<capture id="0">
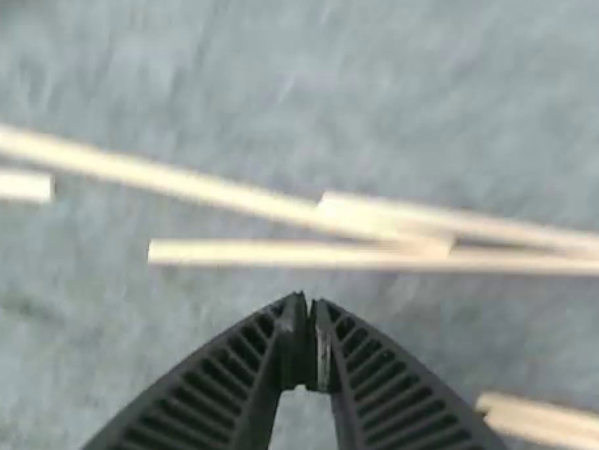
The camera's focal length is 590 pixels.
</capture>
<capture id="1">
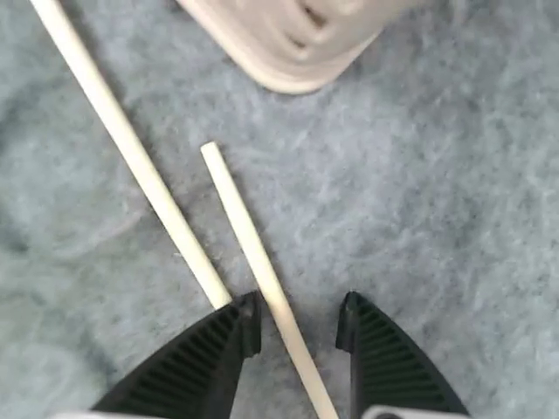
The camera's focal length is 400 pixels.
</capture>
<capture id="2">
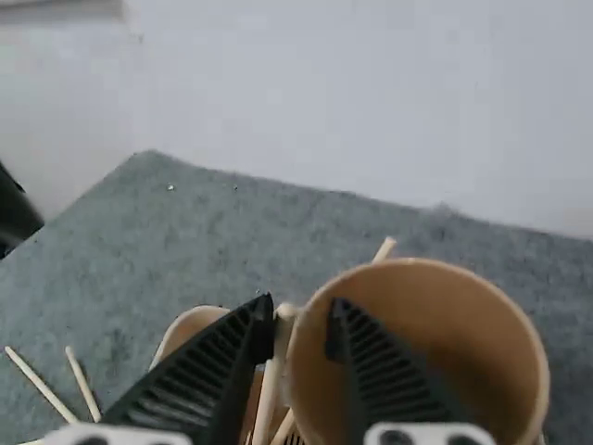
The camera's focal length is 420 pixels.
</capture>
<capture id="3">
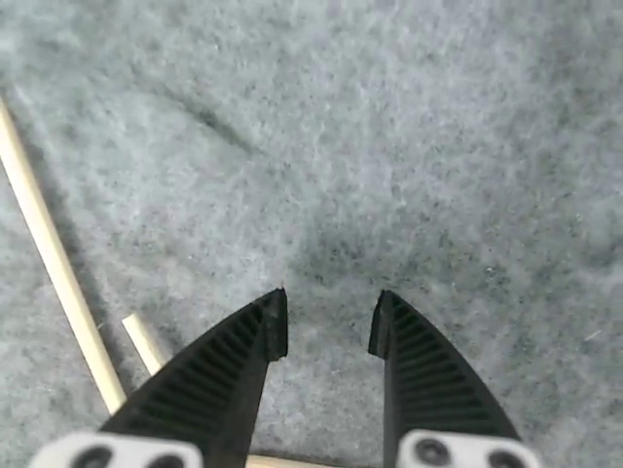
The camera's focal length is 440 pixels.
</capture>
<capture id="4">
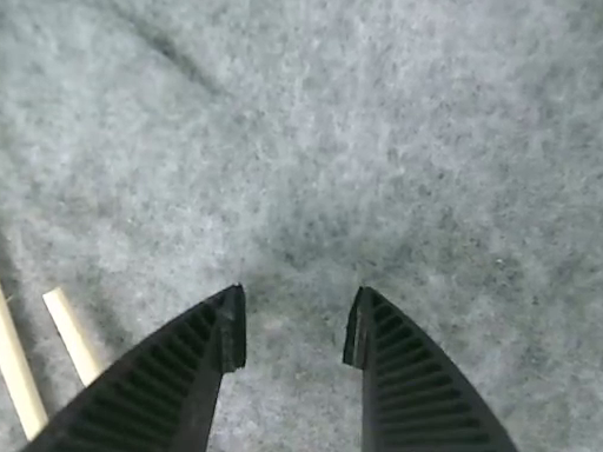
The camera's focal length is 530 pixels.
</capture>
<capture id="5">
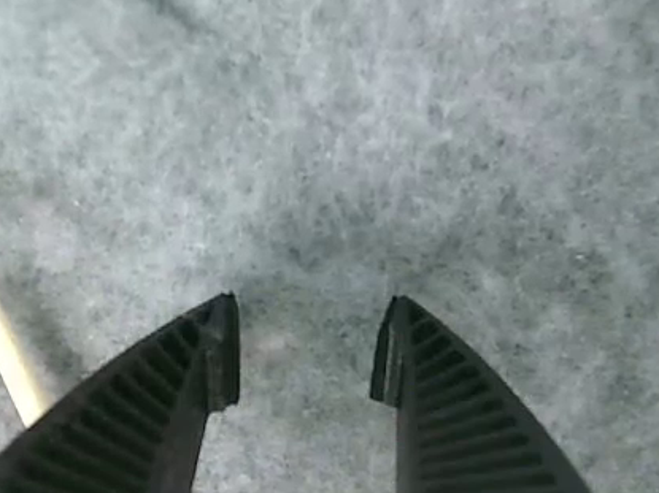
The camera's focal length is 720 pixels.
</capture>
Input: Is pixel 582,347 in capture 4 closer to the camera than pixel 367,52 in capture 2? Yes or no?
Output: Yes
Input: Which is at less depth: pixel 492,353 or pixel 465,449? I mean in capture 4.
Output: pixel 465,449
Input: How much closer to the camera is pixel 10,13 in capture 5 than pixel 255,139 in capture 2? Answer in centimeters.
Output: 39
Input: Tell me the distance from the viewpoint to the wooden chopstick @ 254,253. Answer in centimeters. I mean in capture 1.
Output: 12
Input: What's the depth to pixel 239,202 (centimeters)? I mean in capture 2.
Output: 51
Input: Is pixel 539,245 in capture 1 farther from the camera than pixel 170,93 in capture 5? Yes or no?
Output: Yes
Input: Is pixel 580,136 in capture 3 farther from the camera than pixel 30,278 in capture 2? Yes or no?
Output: No
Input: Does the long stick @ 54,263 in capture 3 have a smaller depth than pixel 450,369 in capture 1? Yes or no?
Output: Yes
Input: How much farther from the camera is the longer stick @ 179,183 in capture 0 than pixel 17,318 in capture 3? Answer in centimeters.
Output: 10
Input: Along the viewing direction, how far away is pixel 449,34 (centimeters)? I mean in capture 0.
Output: 27
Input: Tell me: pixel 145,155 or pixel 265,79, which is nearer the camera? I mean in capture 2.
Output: pixel 265,79
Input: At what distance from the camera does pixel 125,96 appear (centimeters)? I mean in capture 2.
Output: 58
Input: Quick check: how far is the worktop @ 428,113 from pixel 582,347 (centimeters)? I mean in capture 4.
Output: 7
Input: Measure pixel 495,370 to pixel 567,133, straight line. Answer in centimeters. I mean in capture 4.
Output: 6
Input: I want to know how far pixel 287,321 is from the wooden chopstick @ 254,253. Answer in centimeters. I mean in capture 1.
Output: 3
